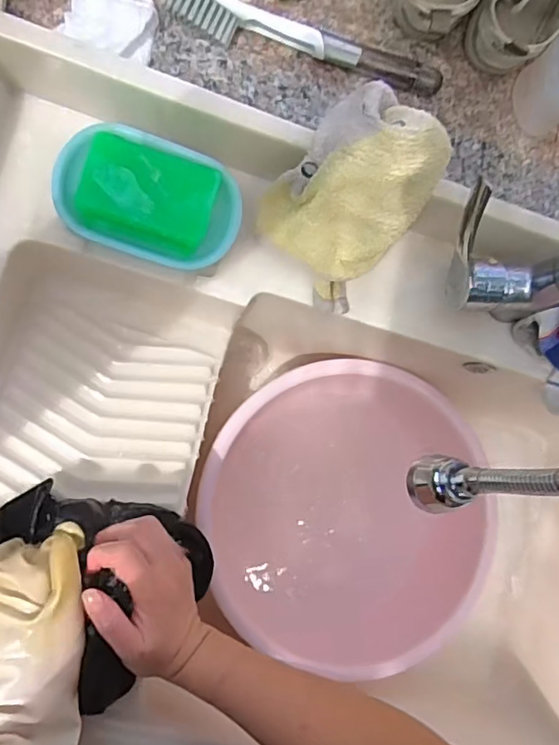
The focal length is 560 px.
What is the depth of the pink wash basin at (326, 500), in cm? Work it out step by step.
Edges: (344, 358), (344, 680)
Actual size ≈ 37.0 cm
Apparent size = 680 − 358 = 322 px
Depth = focal length × actual size / apparent size = 560 × 37.0 / 322 = 64.3 cm
